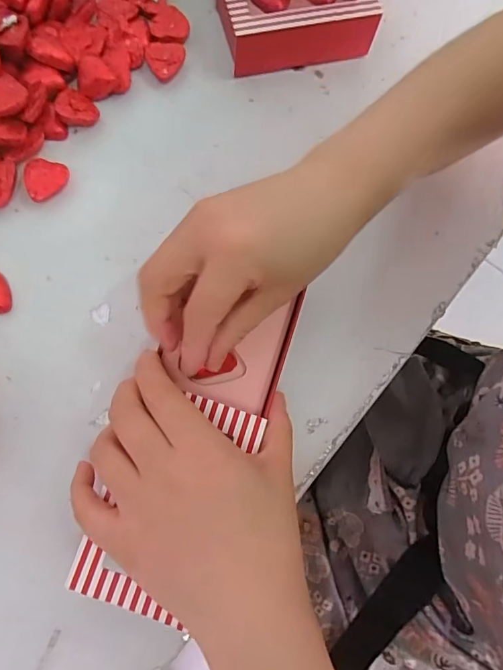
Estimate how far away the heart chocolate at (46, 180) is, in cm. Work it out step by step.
Edge pixels: (23, 177), (70, 177)
Actual size ≈ 3.5 cm
Apparent size = 70 − 23 = 47 px
Focal length ≈ 430 px
Depth = focal length × actual size ÷ apparent size = 430 × 3.5 ÷ 47 = 32.0 cm
